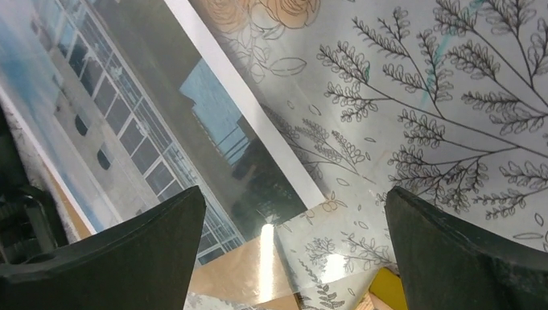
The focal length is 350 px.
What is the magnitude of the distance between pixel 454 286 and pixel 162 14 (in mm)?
186

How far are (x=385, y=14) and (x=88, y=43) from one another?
209mm

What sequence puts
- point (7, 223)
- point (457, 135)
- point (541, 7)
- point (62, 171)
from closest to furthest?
point (541, 7), point (457, 135), point (62, 171), point (7, 223)

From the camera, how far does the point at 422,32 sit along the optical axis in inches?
4.73

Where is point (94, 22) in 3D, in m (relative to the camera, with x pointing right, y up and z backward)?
(-0.117, 0.087, -0.232)

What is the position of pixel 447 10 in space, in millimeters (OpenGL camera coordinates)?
(59, 49, -113)

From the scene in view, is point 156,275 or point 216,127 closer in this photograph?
point 156,275

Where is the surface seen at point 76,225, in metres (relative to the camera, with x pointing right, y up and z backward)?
(-0.224, -0.080, -0.408)

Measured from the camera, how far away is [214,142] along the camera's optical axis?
0.203m

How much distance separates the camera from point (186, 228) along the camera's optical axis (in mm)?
127

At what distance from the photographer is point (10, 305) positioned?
0.054m

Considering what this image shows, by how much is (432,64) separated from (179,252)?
4.35 inches

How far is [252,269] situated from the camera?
0.750 feet

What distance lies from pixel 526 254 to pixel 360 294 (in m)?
0.126

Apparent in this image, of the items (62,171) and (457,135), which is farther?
(62,171)

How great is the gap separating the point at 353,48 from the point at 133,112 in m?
0.167

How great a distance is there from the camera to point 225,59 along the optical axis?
0.176m

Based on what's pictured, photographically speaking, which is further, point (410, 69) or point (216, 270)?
point (216, 270)

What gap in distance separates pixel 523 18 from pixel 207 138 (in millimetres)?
160

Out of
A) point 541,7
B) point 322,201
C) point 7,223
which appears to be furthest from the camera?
point 7,223

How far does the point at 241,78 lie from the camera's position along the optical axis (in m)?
0.175

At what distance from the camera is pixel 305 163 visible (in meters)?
0.175

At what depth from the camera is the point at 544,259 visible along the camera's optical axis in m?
0.066
